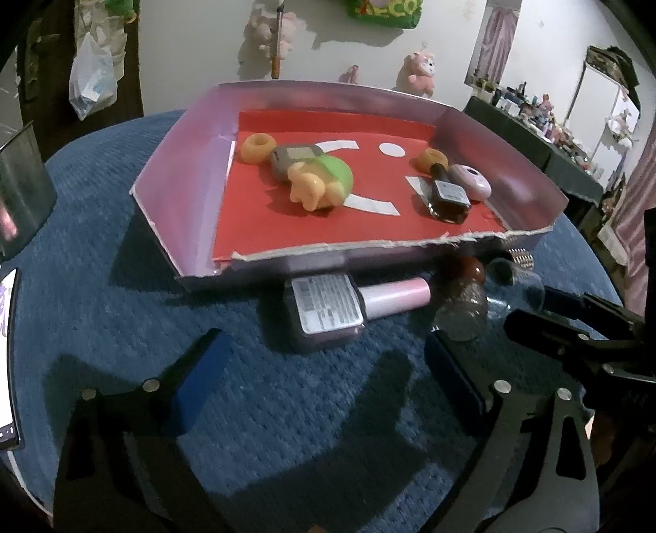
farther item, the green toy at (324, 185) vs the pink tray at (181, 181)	the green toy
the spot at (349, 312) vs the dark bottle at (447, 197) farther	the dark bottle at (447, 197)
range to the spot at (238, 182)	194 millimeters
